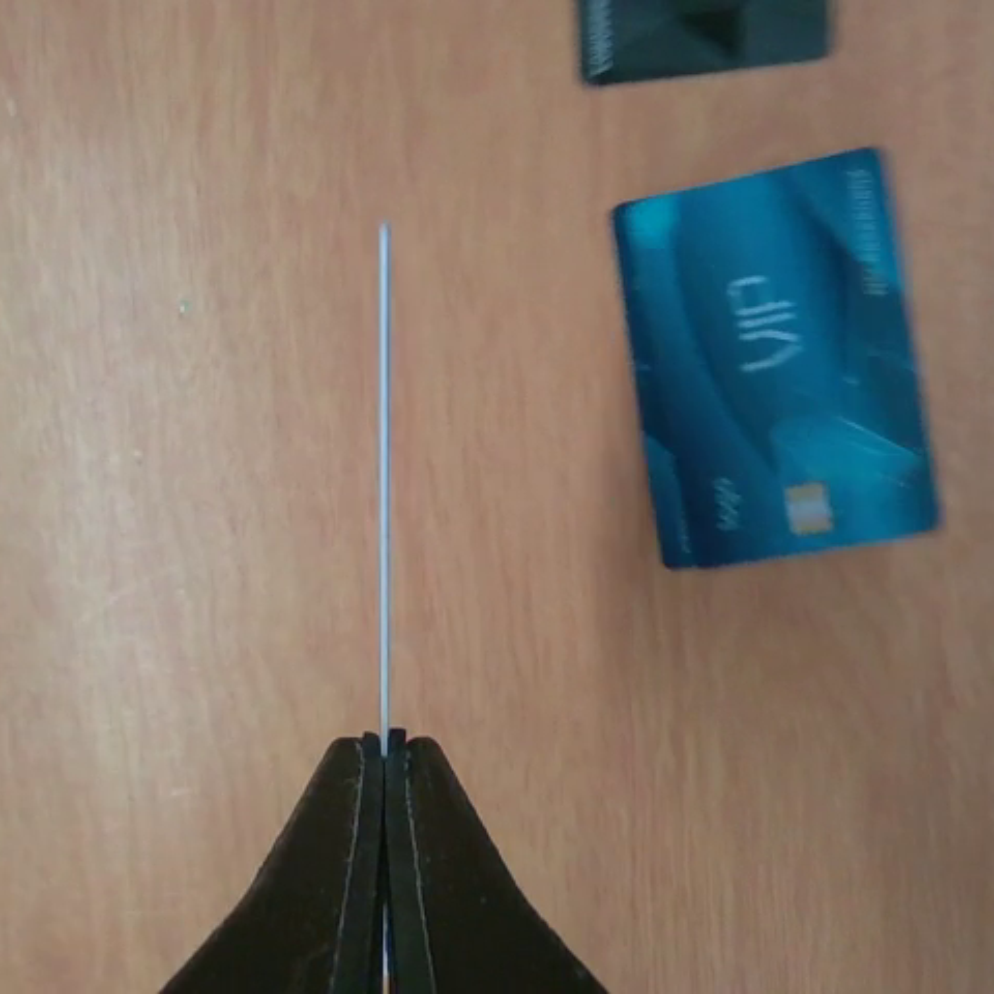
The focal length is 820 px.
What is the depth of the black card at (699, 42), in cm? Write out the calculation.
Real span ≈ 5.3 cm
Edge pixels: (580, 42), (831, 42)
Span in the image = 831 − 580 = 251 px
Depth = focal length × real span / span in the image = 820 × 5.3 / 251 = 17.3 cm
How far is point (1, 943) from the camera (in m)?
0.237
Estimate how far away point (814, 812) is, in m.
0.191
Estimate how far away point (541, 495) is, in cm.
19.4
